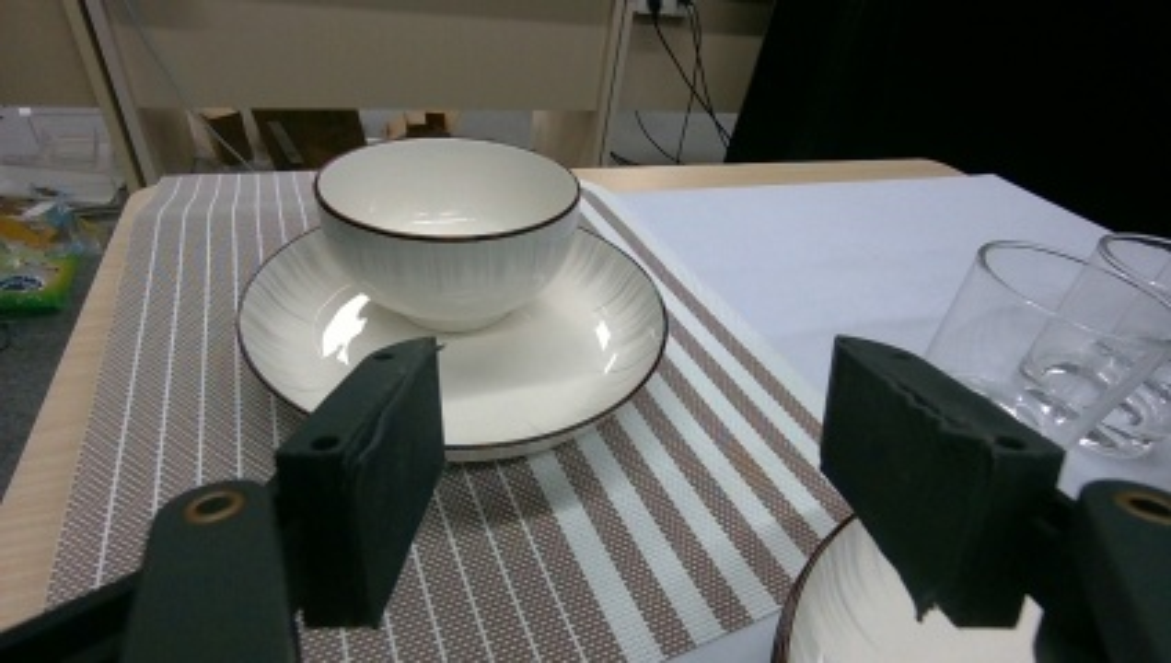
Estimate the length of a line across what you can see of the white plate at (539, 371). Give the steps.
Physical size ≈ 16.7 cm
Edges: (241, 345), (664, 345)
Size in pixels = 664 - 241 = 423 px
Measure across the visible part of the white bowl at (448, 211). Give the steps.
Physical size ≈ 9.9 cm
Edges: (327, 234), (573, 234)
Size in pixels = 573 - 327 = 246 px
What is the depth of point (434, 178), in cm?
30.4
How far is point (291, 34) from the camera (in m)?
1.368
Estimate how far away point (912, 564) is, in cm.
7.9
